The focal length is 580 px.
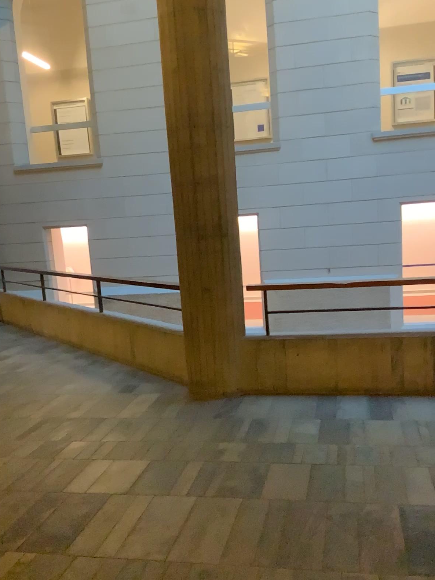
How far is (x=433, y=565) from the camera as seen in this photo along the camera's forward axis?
242cm

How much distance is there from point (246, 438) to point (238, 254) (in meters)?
1.65

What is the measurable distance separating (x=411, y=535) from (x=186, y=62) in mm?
3627

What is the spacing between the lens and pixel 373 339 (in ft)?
15.7

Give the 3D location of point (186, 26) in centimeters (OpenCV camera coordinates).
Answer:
(-24, -201, 449)

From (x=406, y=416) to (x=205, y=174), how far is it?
240cm

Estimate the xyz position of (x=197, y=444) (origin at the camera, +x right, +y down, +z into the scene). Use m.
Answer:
(-0.14, 1.05, 3.93)

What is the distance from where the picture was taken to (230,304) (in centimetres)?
489

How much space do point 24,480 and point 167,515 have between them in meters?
1.05

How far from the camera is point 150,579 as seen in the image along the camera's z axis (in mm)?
2471

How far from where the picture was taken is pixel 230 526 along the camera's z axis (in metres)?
2.85

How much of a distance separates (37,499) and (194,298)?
2.06 m

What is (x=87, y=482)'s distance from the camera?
11.3 ft

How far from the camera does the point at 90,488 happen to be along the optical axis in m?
3.37

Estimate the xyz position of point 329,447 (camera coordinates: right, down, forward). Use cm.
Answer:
(72, 101, 372)

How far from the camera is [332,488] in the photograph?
3159 millimetres

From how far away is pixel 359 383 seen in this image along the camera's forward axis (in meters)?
4.74

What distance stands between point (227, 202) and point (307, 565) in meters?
3.02
